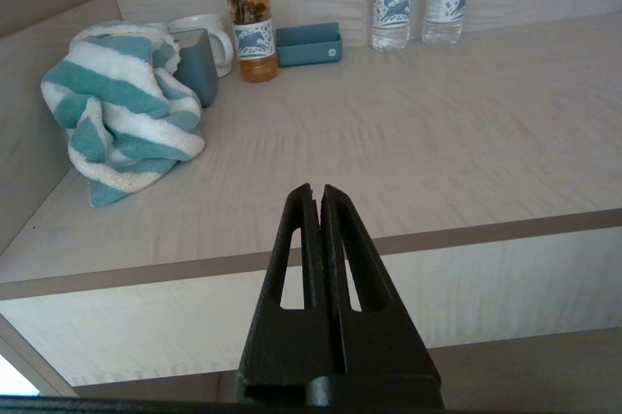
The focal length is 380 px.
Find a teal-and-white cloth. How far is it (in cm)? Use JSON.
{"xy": [124, 108], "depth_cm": 40.0}
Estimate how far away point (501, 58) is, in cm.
56.8
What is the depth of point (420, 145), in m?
0.394
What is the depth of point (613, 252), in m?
0.303
